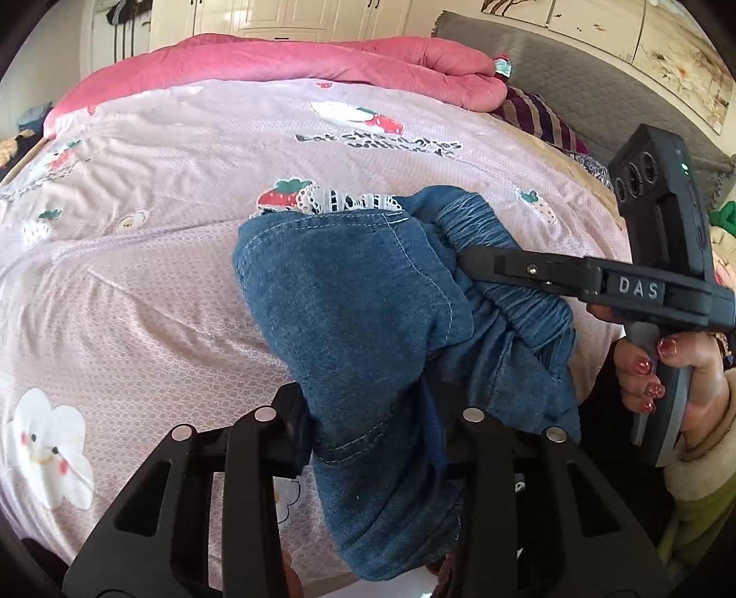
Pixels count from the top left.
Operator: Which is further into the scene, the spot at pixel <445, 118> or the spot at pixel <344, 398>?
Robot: The spot at pixel <445, 118>
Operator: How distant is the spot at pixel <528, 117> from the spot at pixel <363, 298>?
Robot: 46.7in
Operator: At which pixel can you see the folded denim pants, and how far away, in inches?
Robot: <349, 299>, 4.3in
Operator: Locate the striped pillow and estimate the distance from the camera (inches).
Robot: <538, 120>, 32.2in
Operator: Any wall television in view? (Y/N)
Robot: N
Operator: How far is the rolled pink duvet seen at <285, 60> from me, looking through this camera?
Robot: 19.1in
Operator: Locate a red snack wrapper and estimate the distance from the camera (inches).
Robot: I can't see the red snack wrapper here.
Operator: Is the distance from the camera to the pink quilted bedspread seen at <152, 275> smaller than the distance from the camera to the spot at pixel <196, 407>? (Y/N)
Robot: N
